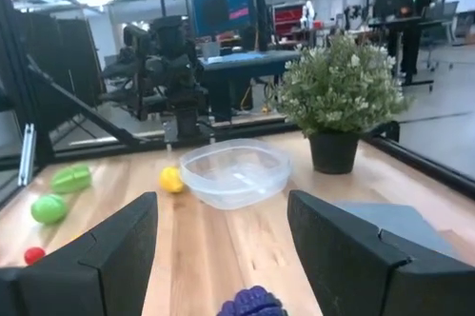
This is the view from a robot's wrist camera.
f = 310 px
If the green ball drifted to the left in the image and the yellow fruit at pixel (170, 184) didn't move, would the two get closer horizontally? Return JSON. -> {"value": "no"}
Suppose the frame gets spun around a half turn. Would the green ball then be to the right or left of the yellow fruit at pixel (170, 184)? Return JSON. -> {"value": "right"}
